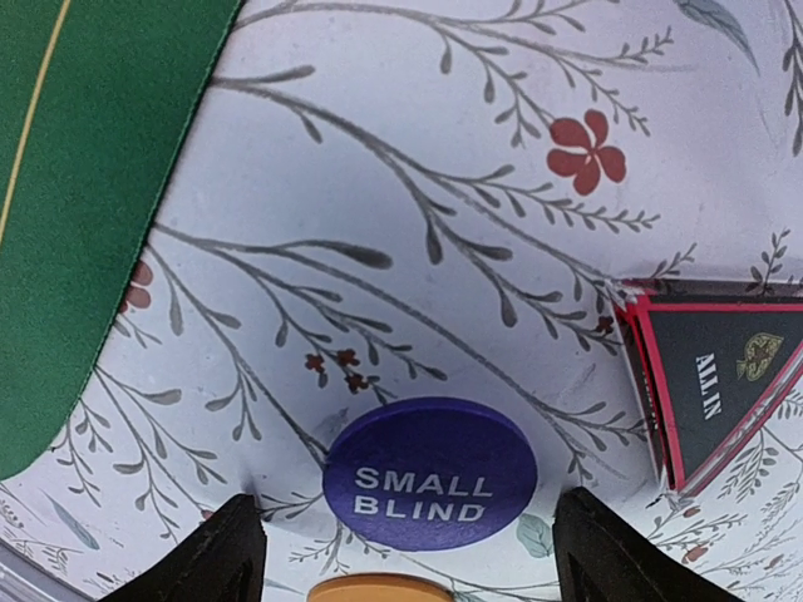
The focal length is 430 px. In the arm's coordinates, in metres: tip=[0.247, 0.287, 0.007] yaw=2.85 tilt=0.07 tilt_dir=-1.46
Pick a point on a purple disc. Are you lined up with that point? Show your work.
Purple disc: at (430, 473)
Where the gripper would land: (409, 517)
Error right in the picture ≈ 0.004 m
Error up in the picture ≈ 0.017 m
Picture right, in the arm's axes = (cos(yaw), sin(yaw)) = (cos(2.85), sin(2.85)) = (-0.958, 0.287)
Picture up, in the arm's axes = (-sin(yaw), cos(yaw)) = (-0.287, -0.958)
Move = error right · picture right + error up · picture up = 0.004 · (-0.958, 0.287) + 0.017 · (-0.287, -0.958) = (-0.009, -0.015) m
Goal = tip + move = (0.247, 0.287) + (-0.009, -0.015) = (0.238, 0.272) m
Distance to move = √((-0.009)² + (-0.015)²) = 0.017 m
Lined up (within 0.02 m)? 0.017 < 0.02, so yes
